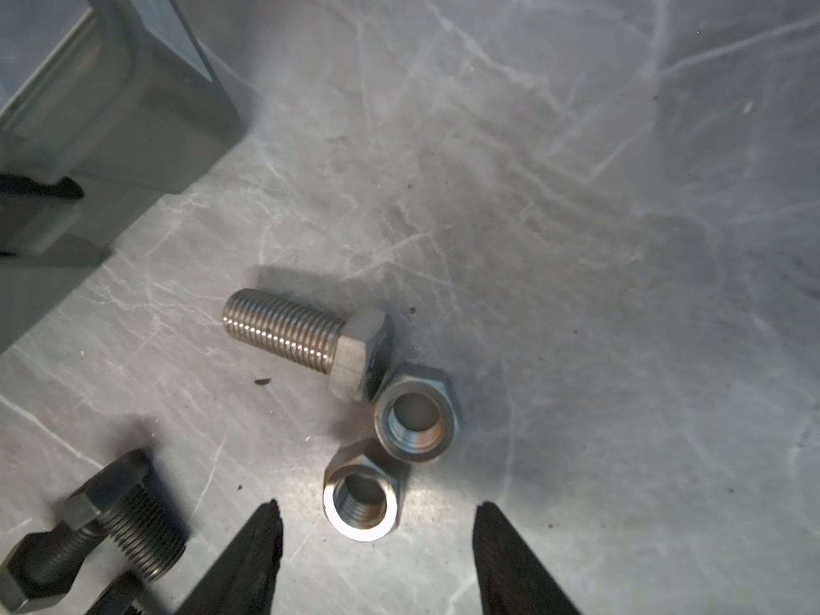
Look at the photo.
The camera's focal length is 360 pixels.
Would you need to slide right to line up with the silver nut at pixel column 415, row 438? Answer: yes
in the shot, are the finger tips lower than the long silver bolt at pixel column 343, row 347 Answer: yes
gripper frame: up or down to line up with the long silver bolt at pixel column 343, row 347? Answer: up
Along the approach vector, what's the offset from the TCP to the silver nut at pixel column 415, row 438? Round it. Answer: approximately 2 centimeters
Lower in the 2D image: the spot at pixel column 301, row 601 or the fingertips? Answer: the spot at pixel column 301, row 601
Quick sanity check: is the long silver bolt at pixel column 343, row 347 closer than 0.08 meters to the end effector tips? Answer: yes
